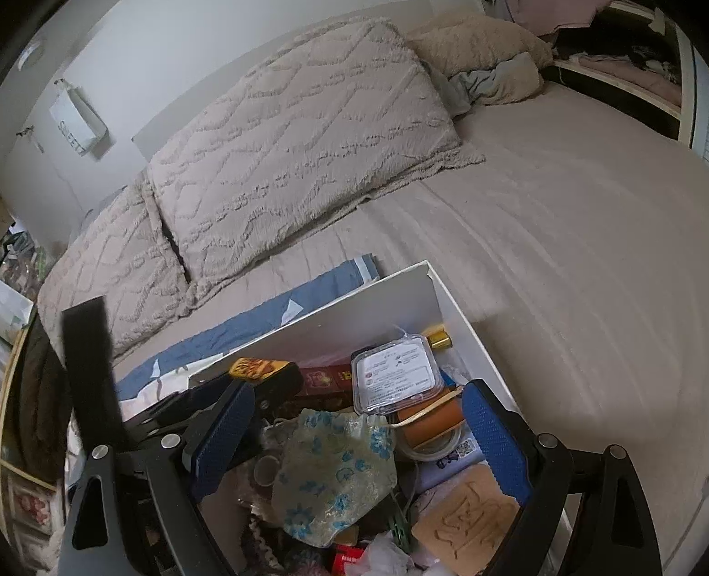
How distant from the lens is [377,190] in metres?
0.509

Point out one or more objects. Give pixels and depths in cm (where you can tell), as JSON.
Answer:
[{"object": "clear plastic case", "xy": [394, 375]}, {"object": "box", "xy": [357, 302], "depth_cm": 23.3}, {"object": "brown tape roll", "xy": [431, 420], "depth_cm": 18.2}, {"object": "blue-flowered pouch", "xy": [335, 471], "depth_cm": 16.0}, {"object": "tan card", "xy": [467, 521], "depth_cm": 13.1}]

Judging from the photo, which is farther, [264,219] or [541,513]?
[264,219]

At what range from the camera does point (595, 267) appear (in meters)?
0.256

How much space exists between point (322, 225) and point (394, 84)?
32.3cm

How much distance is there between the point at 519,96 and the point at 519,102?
0.060 feet

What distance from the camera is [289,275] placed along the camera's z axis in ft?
1.559

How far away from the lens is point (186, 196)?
1.677 feet

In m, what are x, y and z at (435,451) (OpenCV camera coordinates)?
(0.060, 0.121, 0.178)

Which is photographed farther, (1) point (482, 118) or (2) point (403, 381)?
(1) point (482, 118)

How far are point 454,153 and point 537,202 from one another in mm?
208

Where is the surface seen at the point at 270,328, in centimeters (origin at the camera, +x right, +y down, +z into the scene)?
(-12.0, 5.7, 38.6)

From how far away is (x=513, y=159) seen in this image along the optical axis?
1.415 ft

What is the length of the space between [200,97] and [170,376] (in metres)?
0.877

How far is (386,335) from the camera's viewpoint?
0.881ft

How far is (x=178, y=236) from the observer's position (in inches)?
21.81

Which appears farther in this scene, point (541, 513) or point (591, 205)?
point (591, 205)

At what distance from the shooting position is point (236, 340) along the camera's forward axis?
0.393m
